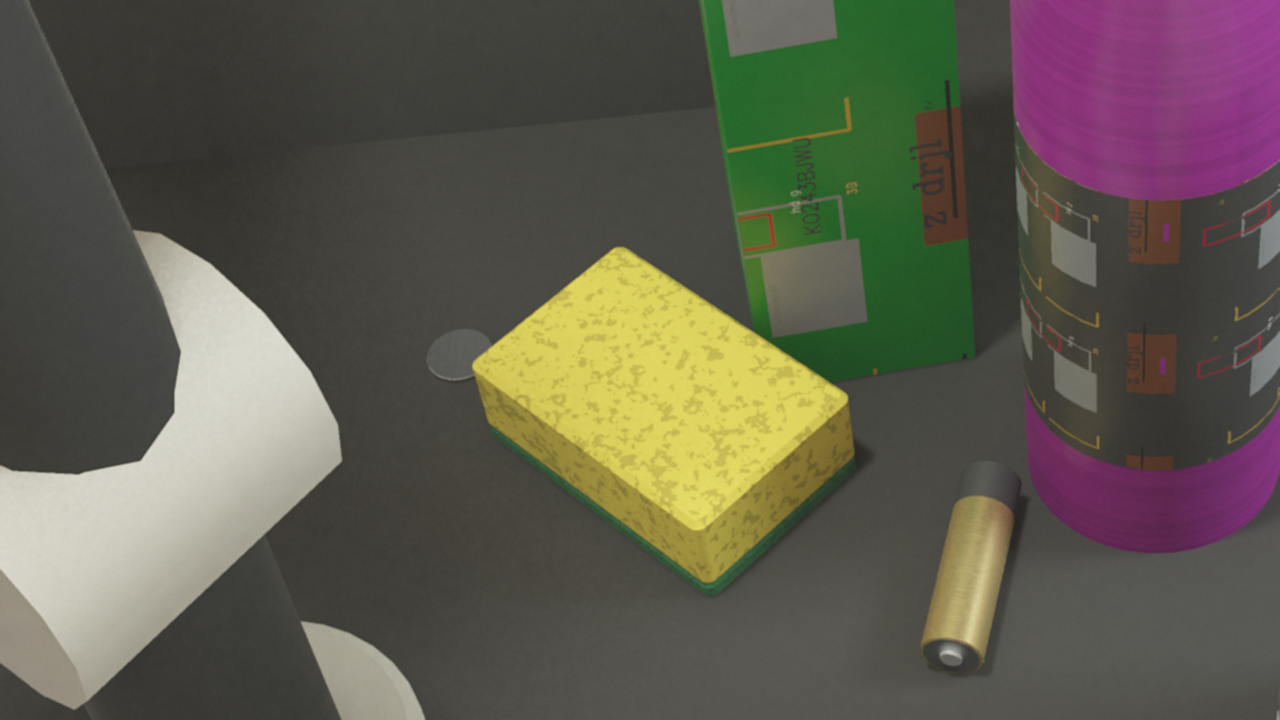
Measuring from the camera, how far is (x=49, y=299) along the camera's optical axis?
52.8 centimetres

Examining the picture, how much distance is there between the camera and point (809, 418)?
754mm

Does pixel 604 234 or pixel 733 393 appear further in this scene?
pixel 604 234

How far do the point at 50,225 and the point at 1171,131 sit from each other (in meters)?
0.271

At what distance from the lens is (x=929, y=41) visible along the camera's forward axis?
0.704 metres

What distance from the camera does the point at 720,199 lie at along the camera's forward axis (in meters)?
0.869

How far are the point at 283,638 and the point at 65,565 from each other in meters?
0.097

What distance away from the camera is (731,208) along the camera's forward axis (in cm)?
86.6

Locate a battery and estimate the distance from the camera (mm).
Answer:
(971,568), 732 mm

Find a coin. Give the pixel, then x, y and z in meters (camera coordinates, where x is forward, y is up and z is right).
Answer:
(457, 355), at (0.836, 0.001, -0.060)

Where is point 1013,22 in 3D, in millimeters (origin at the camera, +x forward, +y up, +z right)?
(636, 85, 94)

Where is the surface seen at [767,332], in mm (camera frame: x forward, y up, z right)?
(787, 9, 40)

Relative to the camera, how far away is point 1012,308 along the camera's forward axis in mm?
819

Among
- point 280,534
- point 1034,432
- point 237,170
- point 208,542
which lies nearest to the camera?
point 208,542

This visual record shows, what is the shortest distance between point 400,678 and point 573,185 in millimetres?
229

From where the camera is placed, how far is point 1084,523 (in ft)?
2.463

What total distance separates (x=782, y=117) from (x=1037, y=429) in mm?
120

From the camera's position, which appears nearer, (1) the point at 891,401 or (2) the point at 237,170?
(1) the point at 891,401

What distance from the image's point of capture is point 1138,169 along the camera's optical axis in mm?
630
